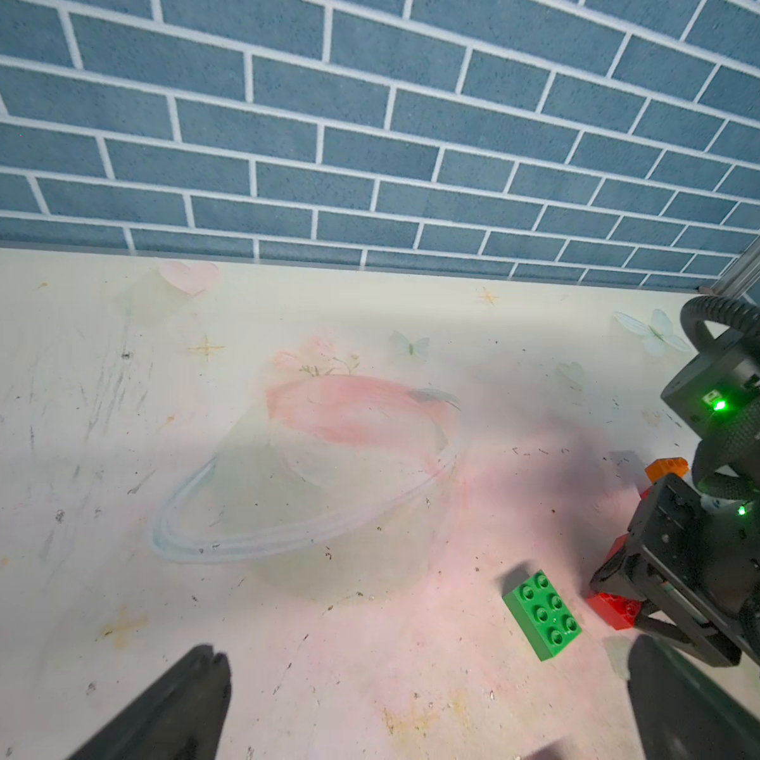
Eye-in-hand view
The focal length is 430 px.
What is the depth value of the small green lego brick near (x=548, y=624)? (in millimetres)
301 millimetres

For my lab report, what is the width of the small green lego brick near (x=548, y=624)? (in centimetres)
3.5 centimetres

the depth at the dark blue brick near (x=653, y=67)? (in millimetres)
423 millimetres

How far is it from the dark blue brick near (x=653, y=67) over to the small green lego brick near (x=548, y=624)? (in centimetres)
49.5 centimetres

